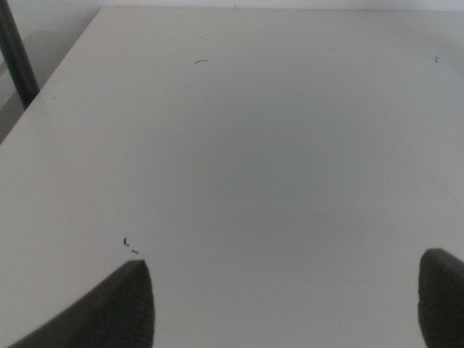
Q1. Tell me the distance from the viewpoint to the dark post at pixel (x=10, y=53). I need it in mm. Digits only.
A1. 370

